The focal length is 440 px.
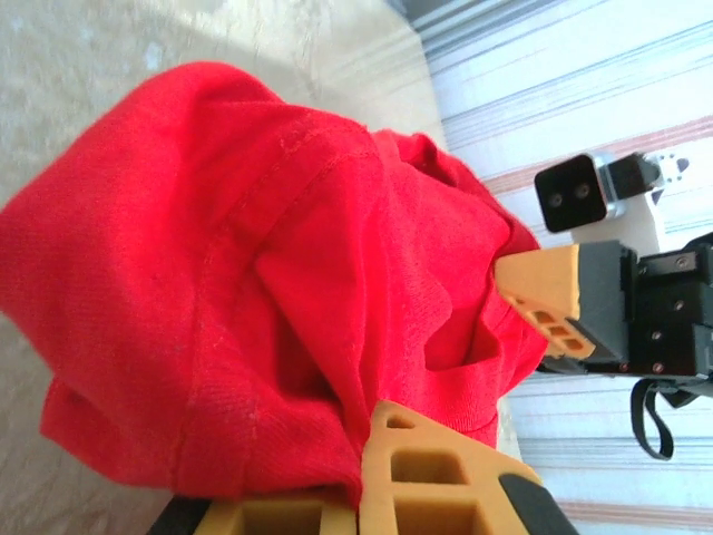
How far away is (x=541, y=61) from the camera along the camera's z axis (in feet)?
1.97

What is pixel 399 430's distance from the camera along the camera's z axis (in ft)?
0.26

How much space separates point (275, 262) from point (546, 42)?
2.196 ft

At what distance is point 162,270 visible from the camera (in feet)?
0.21

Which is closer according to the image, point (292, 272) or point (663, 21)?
point (292, 272)

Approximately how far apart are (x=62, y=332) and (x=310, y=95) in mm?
274

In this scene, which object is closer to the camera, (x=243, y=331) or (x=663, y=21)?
(x=243, y=331)

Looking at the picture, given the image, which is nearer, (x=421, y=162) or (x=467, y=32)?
(x=421, y=162)

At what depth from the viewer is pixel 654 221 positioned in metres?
0.24

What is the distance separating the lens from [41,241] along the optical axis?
0.201 feet

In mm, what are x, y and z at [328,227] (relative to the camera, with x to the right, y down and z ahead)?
(-4, -6, 72)

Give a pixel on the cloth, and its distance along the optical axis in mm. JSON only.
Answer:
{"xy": [223, 279], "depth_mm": 69}

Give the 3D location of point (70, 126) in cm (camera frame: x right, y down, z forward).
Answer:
(-9.9, -4.9, 15.2)

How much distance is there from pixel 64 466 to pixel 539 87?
670 millimetres

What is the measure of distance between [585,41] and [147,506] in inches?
27.11

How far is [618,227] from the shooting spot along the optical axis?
252mm

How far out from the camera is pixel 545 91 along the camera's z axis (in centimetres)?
60.6

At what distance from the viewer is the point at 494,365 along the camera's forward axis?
14.9 cm
